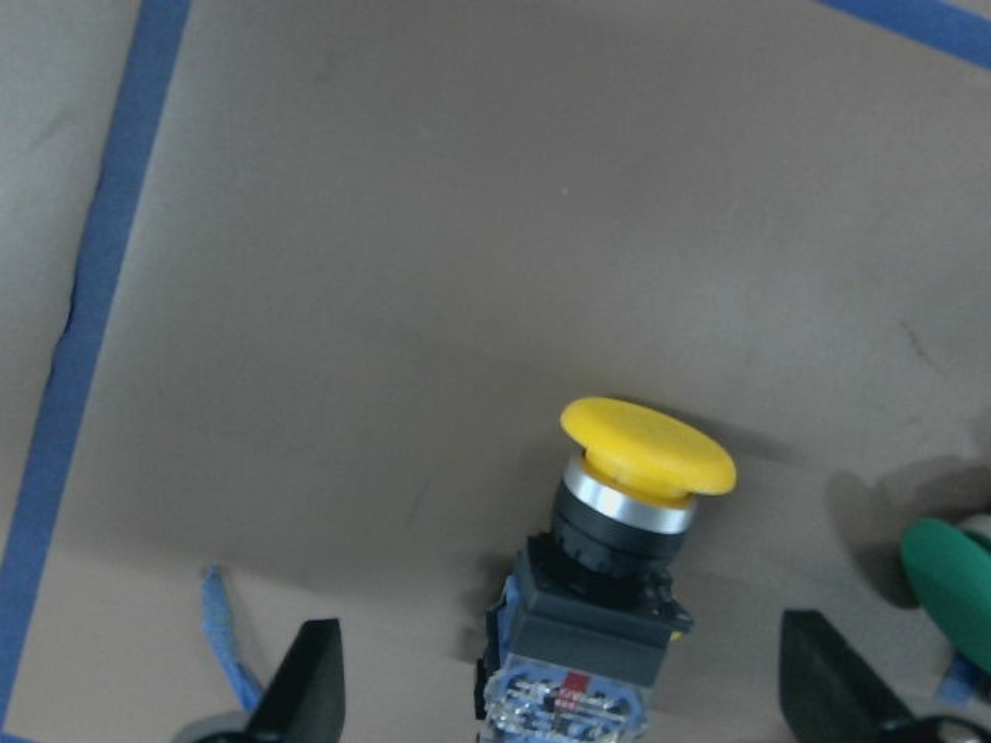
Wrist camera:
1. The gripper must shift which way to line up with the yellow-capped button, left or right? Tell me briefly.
Measured against the claw, the yellow-capped button lies right.
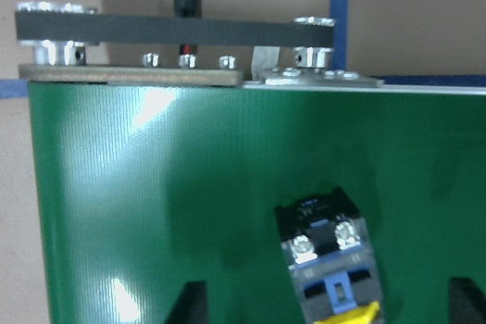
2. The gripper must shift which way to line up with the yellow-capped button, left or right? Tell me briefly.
Measured against the claw, the yellow-capped button lies right.
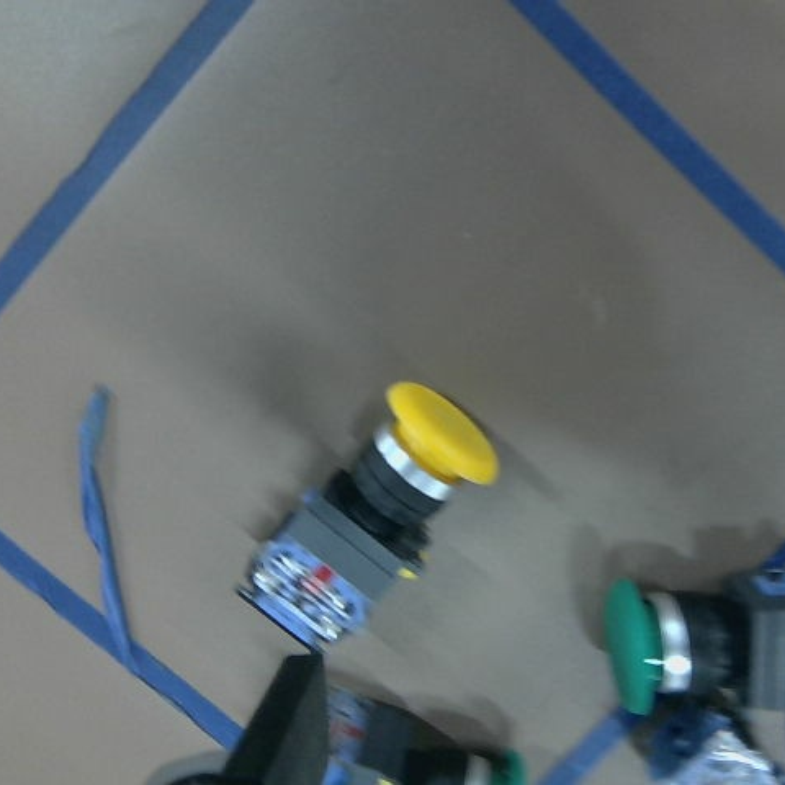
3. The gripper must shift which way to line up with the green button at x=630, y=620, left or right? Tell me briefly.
Measured against the claw, the green button at x=630, y=620 lies right.
